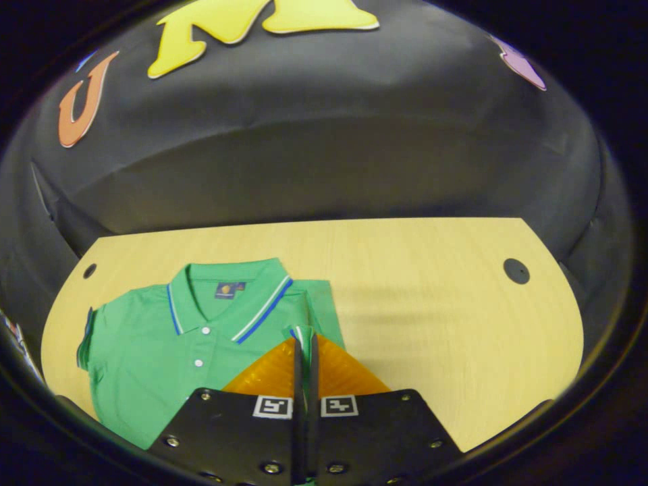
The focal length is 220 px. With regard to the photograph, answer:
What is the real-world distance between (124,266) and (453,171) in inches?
25.10

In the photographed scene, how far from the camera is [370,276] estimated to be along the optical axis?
0.856 feet

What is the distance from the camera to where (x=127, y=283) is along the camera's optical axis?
0.845 ft

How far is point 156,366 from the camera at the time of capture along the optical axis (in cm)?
15.8

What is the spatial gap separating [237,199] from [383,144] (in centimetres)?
24.9

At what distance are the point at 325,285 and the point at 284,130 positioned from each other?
23.5 centimetres

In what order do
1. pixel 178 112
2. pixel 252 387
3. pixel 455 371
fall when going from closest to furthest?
pixel 252 387
pixel 455 371
pixel 178 112

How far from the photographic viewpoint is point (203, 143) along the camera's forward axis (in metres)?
0.249

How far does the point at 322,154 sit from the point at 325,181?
49 mm

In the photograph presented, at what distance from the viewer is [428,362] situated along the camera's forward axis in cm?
16.6

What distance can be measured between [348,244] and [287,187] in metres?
0.135

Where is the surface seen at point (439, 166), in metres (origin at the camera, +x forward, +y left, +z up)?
(0.285, -0.183, 0.136)

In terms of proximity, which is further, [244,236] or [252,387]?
[244,236]

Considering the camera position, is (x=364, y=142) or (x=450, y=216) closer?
(x=364, y=142)

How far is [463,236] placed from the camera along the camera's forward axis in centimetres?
29.3

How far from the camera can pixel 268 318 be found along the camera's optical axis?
22.2cm

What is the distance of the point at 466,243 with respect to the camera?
0.926 feet

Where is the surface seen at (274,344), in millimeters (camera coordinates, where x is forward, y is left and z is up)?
(197, 49, -120)

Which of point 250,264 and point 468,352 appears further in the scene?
point 250,264

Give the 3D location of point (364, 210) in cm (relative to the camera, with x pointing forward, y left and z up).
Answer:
(35.6, -6.8, 6.2)

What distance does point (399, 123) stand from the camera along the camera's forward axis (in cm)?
23.9

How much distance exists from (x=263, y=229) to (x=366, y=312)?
0.751 ft

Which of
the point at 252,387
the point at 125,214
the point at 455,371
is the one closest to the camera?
the point at 252,387
